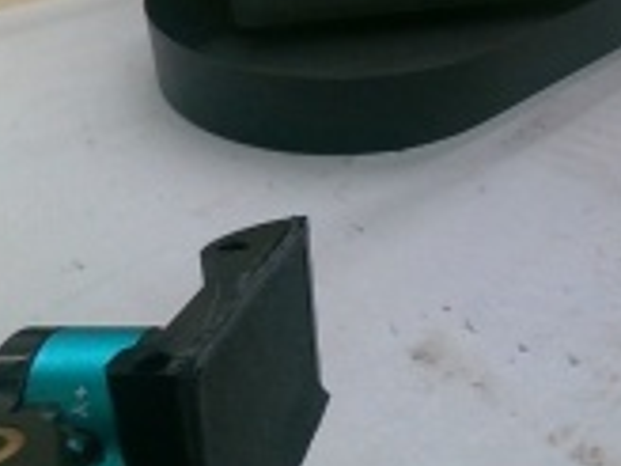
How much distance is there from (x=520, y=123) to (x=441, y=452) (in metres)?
0.16

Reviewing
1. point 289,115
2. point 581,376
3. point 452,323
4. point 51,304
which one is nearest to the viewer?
point 581,376

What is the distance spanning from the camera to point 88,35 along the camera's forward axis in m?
0.39

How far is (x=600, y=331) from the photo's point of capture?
21.3 centimetres

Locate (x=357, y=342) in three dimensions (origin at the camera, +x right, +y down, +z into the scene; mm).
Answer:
(13, 29, 218)

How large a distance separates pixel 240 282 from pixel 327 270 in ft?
0.49

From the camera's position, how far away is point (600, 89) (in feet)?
1.07

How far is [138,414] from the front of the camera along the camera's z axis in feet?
0.26

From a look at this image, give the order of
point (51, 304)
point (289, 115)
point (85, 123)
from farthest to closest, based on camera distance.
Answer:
point (85, 123)
point (289, 115)
point (51, 304)

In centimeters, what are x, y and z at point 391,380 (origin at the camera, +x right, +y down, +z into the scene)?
(2.1, 3.7, 20.6)

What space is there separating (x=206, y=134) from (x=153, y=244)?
0.216 feet

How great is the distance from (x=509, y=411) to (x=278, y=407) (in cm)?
11.2

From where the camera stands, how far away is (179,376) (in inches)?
3.05

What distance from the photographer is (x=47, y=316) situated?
0.24 metres

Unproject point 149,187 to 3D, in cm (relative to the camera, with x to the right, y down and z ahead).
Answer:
(-5.0, -1.5, 28.6)

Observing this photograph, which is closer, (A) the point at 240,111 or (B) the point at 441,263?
(B) the point at 441,263

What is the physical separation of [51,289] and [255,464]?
0.554 ft

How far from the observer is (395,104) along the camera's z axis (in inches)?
11.24

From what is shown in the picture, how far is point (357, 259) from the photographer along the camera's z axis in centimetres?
24.6

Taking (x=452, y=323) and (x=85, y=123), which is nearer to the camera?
(x=452, y=323)

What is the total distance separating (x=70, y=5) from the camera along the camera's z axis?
0.42m

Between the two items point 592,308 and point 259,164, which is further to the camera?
point 259,164

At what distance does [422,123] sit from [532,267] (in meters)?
0.08
